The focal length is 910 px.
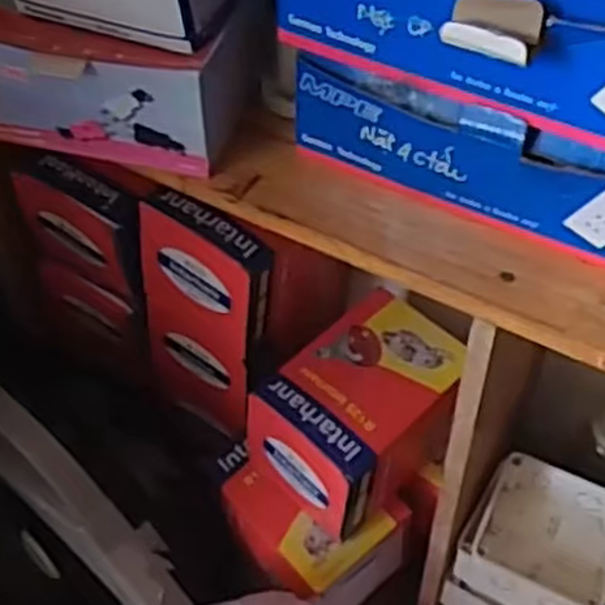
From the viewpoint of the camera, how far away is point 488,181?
567 mm

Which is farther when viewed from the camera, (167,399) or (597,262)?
(167,399)

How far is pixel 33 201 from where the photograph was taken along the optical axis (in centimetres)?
83.0

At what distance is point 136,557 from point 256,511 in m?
0.12

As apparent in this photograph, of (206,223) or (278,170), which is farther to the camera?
(206,223)

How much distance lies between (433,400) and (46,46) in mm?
411

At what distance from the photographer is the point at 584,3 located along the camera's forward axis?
0.46 metres

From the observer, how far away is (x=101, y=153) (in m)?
0.66

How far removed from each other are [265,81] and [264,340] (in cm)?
23.0

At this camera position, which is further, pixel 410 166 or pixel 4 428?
pixel 4 428

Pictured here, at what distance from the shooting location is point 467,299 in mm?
562

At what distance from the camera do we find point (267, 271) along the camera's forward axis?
737mm

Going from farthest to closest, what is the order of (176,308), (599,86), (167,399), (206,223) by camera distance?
1. (167,399)
2. (176,308)
3. (206,223)
4. (599,86)

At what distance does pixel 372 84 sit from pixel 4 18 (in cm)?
27.1

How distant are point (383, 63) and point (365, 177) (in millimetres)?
94

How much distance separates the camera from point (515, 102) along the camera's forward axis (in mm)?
513

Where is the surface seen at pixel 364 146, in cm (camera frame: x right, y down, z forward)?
(4.1, -10.3, 60.3)

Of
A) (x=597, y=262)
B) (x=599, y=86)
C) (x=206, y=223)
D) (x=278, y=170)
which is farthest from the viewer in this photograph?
(x=206, y=223)

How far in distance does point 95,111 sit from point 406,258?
23.3cm

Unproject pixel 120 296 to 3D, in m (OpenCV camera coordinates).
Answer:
(-0.167, -0.006, 0.844)

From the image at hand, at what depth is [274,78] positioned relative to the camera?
67.6 centimetres

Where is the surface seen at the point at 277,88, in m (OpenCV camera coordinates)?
(-0.019, -0.161, 0.681)

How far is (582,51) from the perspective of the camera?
1.538ft
